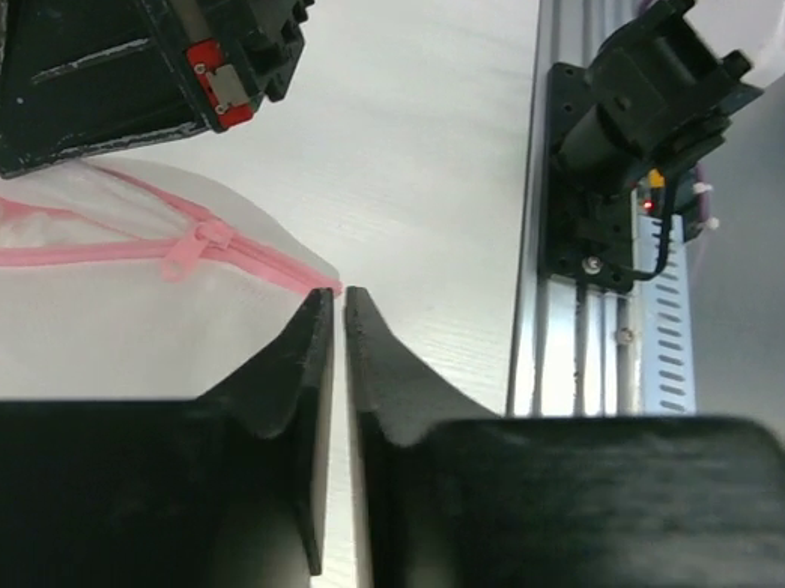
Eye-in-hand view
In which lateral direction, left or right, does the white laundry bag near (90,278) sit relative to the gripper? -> Left, judging by the image.
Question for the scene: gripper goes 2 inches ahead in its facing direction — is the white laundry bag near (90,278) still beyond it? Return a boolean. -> true
